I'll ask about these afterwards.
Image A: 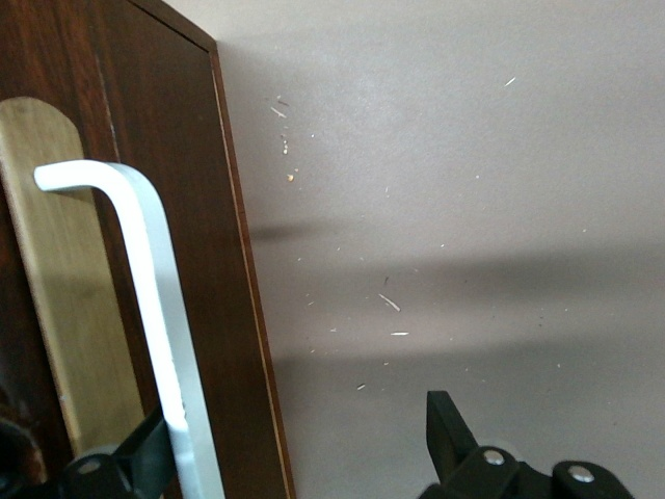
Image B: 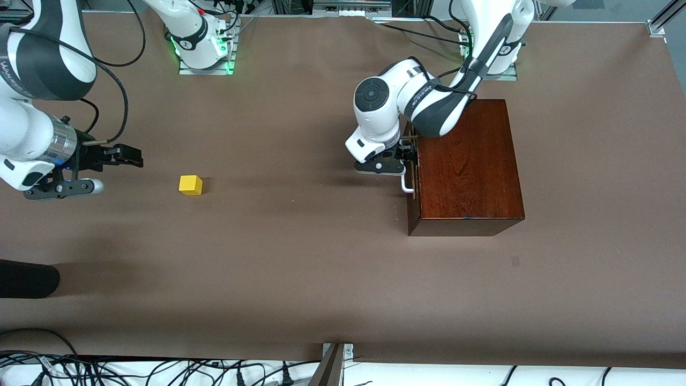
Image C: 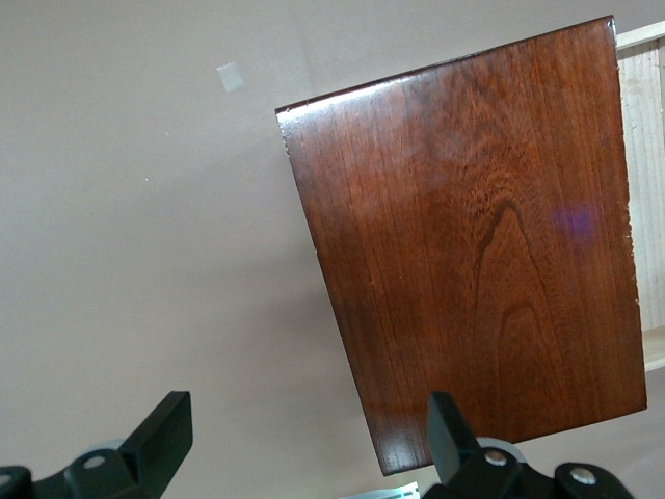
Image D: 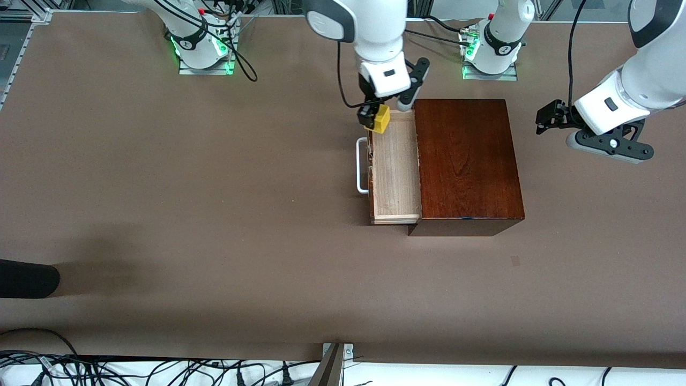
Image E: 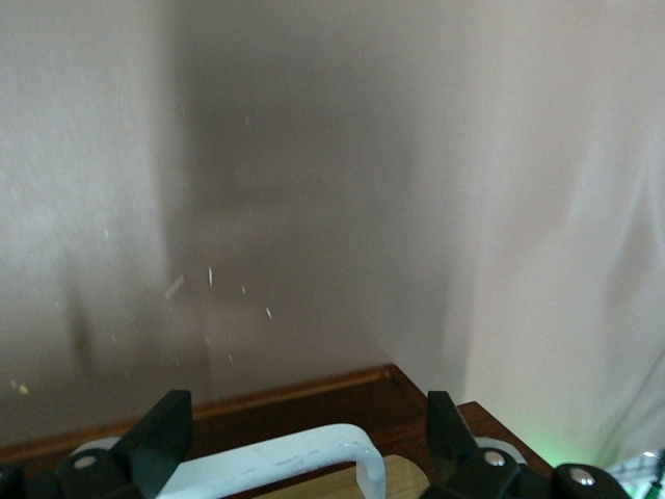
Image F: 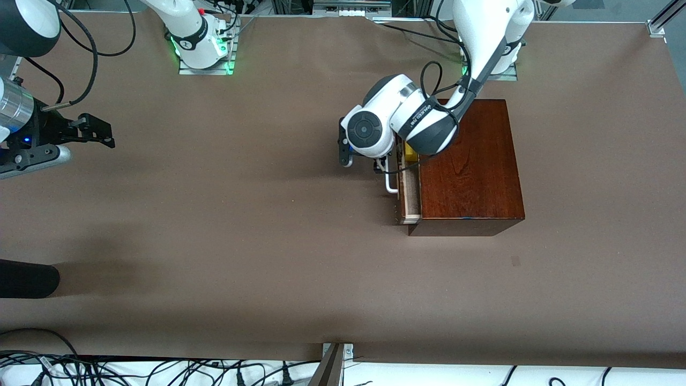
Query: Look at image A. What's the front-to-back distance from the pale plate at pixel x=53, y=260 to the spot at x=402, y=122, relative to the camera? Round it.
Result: Roughly 5 in
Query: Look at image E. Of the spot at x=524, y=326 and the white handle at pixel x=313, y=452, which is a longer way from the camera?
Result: The spot at x=524, y=326
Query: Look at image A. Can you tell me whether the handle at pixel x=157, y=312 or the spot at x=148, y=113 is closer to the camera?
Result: The handle at pixel x=157, y=312
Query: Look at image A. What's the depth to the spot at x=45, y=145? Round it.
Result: Roughly 5 in
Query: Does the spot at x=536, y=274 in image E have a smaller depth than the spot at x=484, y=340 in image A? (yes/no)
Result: No
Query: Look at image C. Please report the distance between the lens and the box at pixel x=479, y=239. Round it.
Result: Roughly 13 in
